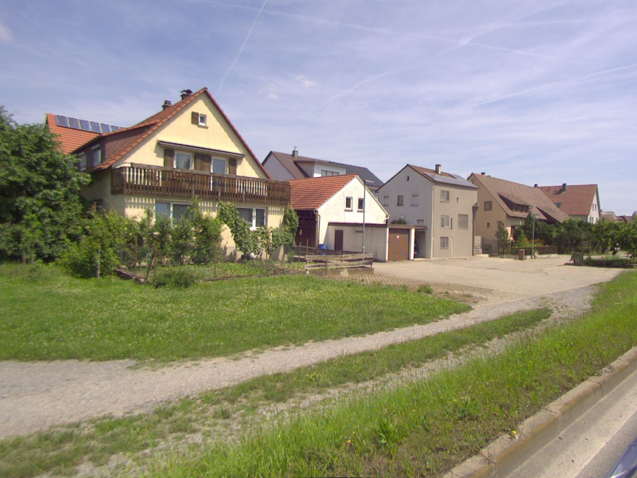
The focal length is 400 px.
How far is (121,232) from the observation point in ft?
55.5

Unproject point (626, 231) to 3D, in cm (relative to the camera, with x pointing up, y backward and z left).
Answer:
(52, -2645, -2136)

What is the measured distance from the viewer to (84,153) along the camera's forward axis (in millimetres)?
24379

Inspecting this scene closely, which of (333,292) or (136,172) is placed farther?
(136,172)

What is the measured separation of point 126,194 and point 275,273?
8.42 meters

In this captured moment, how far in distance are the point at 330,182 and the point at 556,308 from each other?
24868 mm

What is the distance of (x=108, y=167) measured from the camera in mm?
20047

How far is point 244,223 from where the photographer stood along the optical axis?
21002 millimetres

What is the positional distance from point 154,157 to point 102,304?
1363 cm

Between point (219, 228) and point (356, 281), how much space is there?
8866 millimetres

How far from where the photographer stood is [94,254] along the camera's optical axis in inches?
524

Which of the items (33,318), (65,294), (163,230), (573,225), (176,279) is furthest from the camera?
(573,225)

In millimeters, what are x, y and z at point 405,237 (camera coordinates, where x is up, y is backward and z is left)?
(96, -28212, -6299)

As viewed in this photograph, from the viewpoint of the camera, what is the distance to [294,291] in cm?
1125

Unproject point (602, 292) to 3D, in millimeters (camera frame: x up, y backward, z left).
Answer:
(-1716, -12718, -9435)

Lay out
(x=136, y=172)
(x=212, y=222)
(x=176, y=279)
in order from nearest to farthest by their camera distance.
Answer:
1. (x=176, y=279)
2. (x=212, y=222)
3. (x=136, y=172)

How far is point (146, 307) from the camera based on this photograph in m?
8.76

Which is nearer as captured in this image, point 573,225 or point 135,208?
point 135,208

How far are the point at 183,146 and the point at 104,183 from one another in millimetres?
4395

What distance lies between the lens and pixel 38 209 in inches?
705

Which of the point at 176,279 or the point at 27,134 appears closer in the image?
the point at 176,279

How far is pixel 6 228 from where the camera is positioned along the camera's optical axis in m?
17.2

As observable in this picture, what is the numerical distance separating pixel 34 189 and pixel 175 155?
8.07 m
